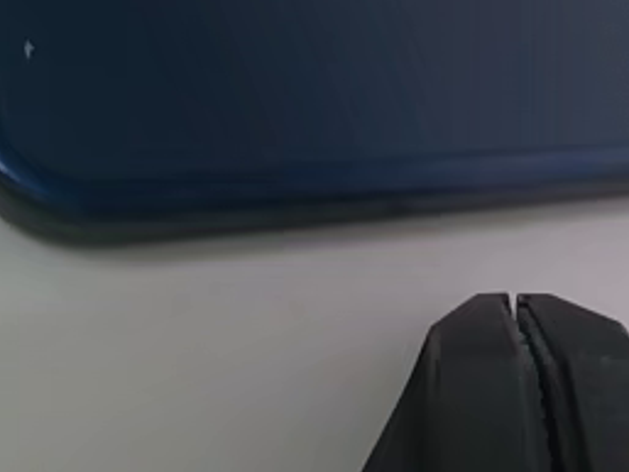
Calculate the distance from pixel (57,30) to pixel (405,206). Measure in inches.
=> Roughly 1.6 inches.
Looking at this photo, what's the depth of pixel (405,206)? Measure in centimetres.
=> Roughly 10.8 centimetres.
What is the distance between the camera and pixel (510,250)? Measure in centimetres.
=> Roughly 11.3 centimetres.
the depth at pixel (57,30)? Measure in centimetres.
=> Roughly 10.5 centimetres.
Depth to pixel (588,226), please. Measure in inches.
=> Roughly 4.7 inches.
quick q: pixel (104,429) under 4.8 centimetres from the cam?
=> No.
